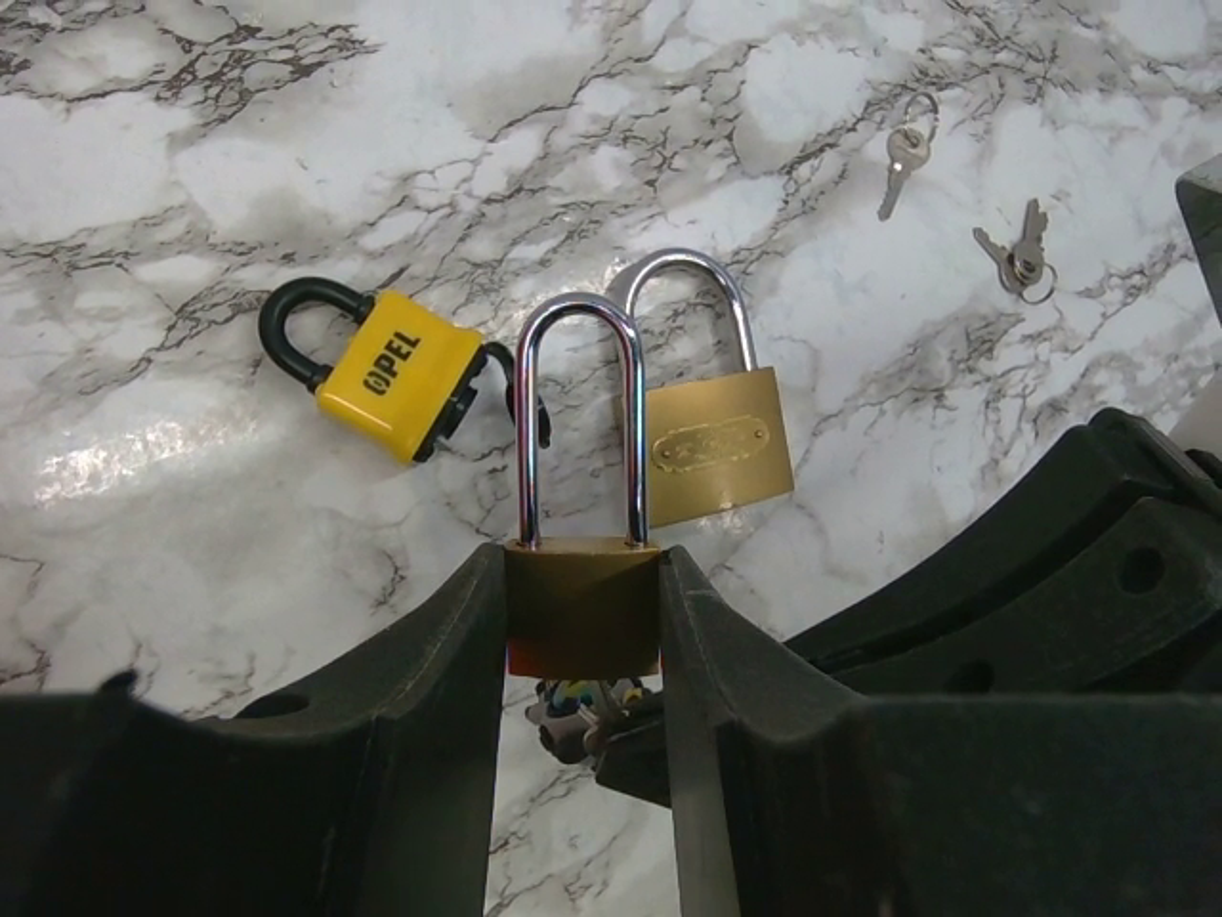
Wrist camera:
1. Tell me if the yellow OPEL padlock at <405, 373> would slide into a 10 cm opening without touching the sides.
yes
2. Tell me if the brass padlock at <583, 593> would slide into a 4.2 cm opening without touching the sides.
yes
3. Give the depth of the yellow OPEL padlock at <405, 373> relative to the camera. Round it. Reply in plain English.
Looks like 23 cm.
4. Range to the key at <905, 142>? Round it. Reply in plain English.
The key at <905, 142> sits about 33 cm away.
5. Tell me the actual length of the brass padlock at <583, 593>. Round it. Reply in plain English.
It's 7 cm long.
